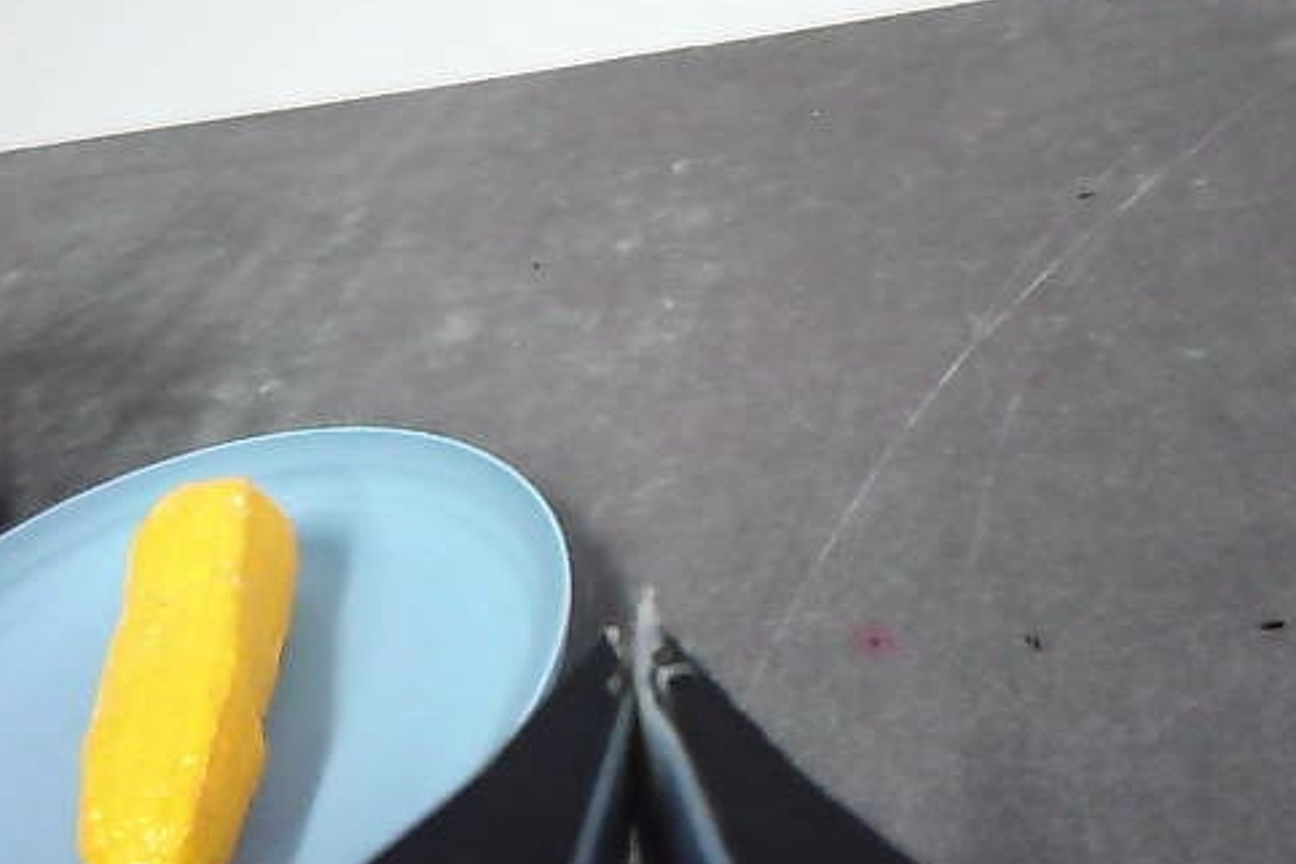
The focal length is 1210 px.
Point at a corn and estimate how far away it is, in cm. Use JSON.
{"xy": [173, 755], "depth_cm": 25.6}
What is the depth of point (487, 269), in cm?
52.0
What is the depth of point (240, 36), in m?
0.764
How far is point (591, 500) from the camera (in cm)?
36.6
